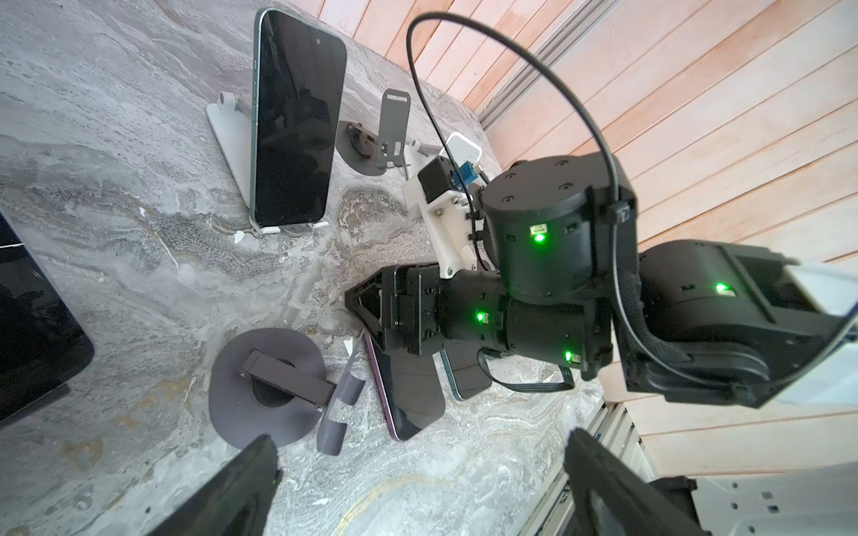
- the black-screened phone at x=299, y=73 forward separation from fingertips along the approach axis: 8.0 inches
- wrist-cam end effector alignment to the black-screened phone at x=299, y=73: 3.4 inches to the left, 4.5 inches up
